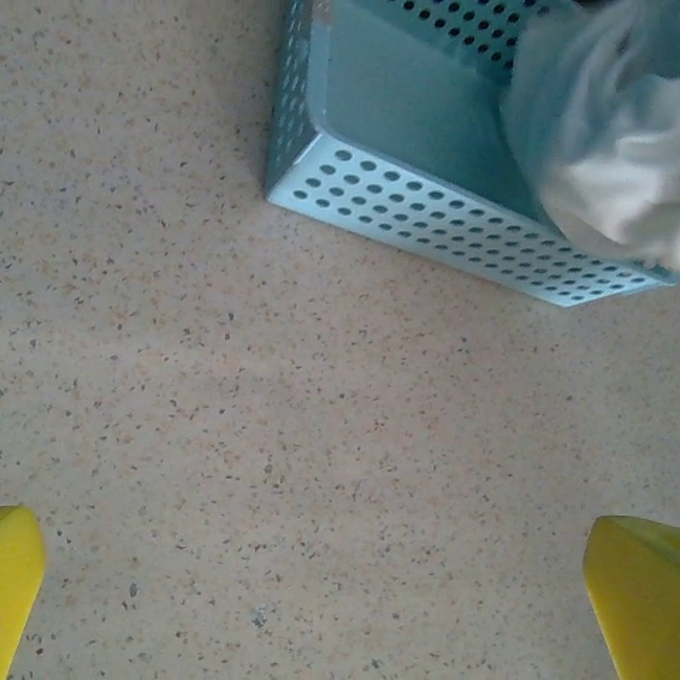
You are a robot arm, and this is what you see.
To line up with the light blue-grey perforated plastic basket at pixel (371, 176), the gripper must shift right.
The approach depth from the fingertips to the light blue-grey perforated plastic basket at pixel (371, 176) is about 0.233 meters.
